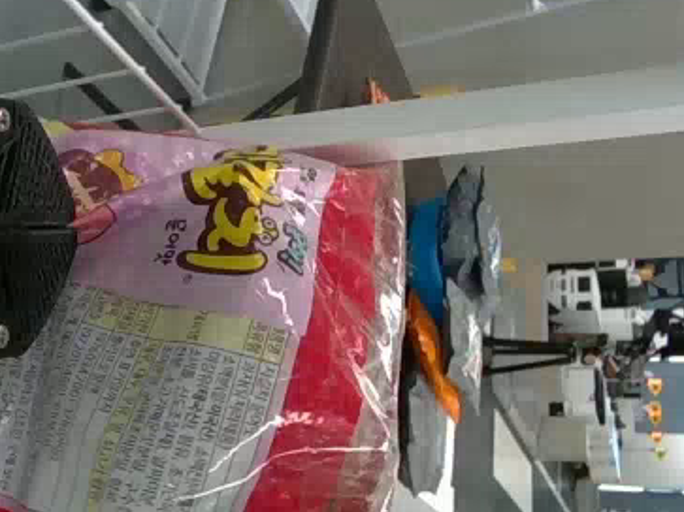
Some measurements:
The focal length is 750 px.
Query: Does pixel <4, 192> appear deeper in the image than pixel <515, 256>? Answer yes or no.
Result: No
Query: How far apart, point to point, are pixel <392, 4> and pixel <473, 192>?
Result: 0.71 metres
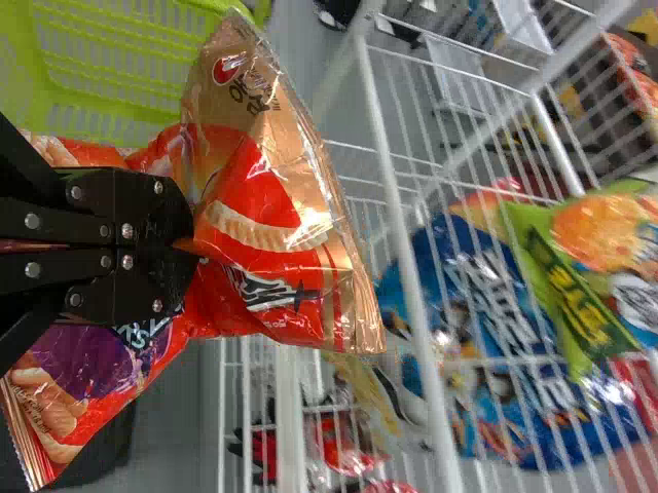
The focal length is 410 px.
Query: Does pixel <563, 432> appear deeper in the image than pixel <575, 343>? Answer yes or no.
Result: Yes
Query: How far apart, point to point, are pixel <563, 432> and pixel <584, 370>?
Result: 0.11 metres
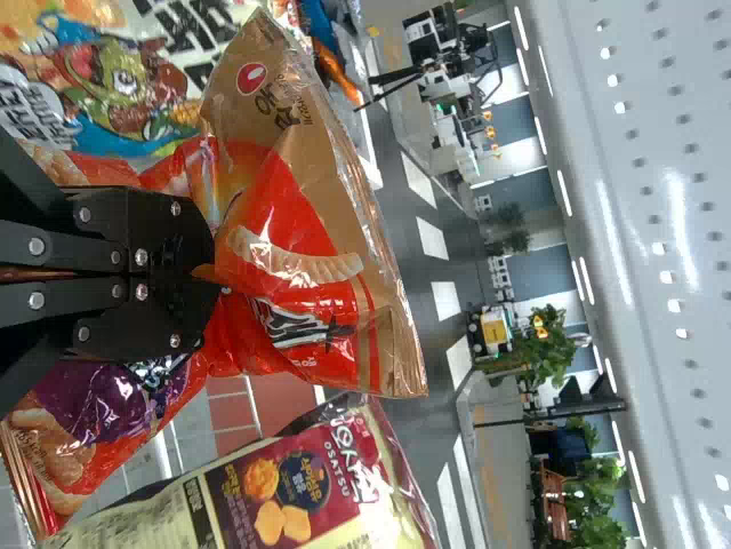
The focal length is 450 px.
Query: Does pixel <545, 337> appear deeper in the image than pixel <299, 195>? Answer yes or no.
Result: Yes
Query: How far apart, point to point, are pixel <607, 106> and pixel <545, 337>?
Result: 6.23 metres
